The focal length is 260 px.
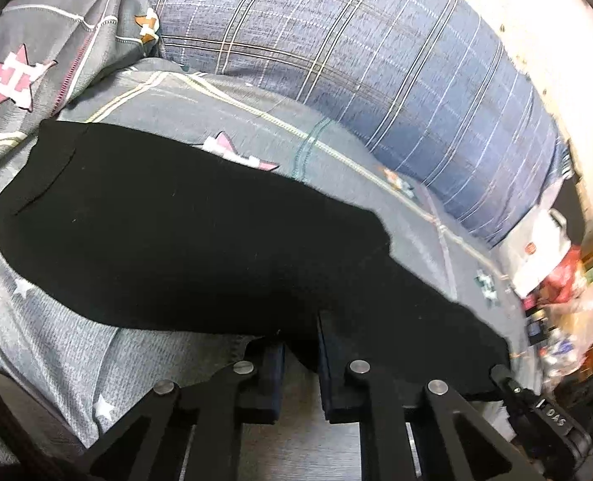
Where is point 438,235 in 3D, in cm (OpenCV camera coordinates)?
(22.3, -1.1, 36.1)

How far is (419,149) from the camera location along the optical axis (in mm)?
450

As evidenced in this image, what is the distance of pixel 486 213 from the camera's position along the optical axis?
0.528m

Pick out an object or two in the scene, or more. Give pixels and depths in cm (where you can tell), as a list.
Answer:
- black pants (198, 233): 13.2 cm
- grey bed cover (48, 333)

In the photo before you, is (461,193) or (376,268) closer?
(376,268)

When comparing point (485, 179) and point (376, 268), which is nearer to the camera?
point (376, 268)

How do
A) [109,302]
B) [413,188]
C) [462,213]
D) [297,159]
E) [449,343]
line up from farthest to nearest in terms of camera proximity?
[462,213]
[413,188]
[297,159]
[449,343]
[109,302]

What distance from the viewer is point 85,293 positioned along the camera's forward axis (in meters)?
0.095

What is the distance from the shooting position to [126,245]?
109 mm

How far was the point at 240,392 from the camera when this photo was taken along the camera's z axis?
0.222 feet

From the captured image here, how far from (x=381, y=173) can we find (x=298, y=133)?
157mm

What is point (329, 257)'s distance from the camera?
0.563 ft

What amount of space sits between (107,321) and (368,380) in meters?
0.125

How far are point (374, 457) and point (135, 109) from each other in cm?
32.2

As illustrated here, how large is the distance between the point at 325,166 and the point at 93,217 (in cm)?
24.9

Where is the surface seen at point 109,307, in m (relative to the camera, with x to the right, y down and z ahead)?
(-0.094, 0.033, 0.101)

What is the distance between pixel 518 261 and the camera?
1.597ft

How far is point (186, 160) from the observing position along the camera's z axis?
0.154 m
